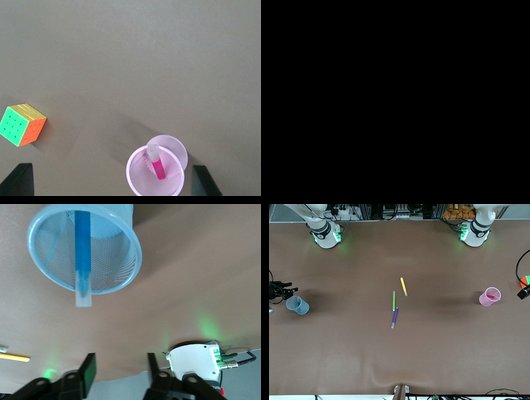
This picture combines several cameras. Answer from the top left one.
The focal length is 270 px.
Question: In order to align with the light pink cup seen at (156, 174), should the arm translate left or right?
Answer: Right.

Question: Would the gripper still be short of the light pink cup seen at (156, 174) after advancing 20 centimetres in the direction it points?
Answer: Yes.

